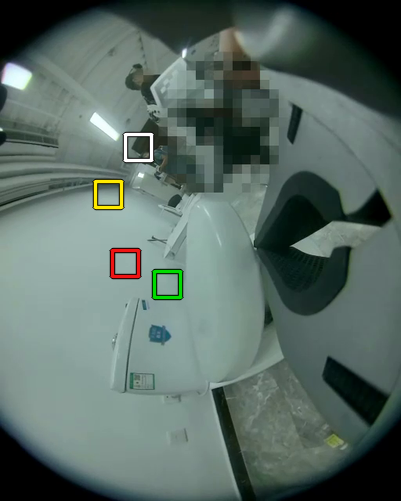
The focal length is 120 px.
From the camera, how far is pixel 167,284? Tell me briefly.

Approximately 1.11 m.

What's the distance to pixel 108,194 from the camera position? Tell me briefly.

The depth is 2.18 m.

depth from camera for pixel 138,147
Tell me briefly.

3.04 m.

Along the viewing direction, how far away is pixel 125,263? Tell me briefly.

It's 1.03 m away.

